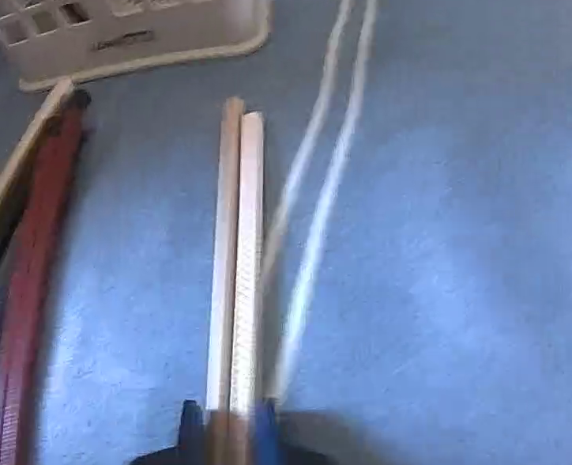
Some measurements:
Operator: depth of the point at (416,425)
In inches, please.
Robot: 4.7 inches.
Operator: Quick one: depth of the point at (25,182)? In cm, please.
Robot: 18.3 centimeters.
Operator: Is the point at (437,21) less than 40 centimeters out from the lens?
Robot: Yes.
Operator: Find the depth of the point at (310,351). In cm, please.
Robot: 13.5 centimeters.
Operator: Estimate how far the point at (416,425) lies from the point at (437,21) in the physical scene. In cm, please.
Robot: 17.4 centimeters.
